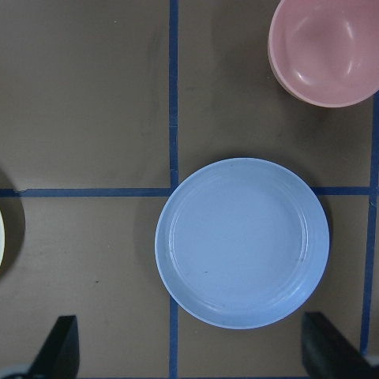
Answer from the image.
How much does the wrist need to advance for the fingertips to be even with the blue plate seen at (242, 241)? Looks like 27.8cm.
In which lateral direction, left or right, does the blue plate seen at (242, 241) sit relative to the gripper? right
